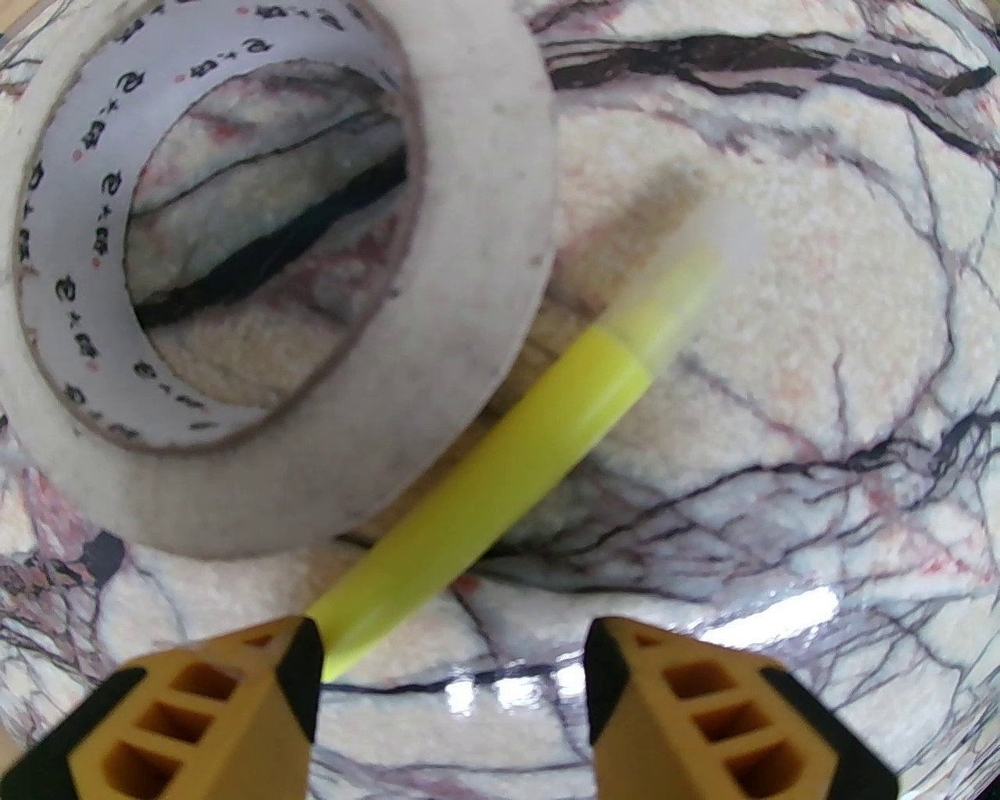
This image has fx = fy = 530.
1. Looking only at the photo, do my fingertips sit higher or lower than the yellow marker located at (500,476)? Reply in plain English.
In the photo, the fingertips appear lower than the yellow marker located at (500,476).
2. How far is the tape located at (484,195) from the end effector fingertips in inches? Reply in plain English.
From the fingertips, the distance to the tape located at (484,195) comes to 3 in.
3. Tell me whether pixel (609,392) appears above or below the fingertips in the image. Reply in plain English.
In the image, pixel (609,392) is above the fingertips.
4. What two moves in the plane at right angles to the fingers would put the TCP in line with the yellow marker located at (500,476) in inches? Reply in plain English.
Before approaching the yellow marker located at (500,476), the arm must first move 1 in right and 1 in up.
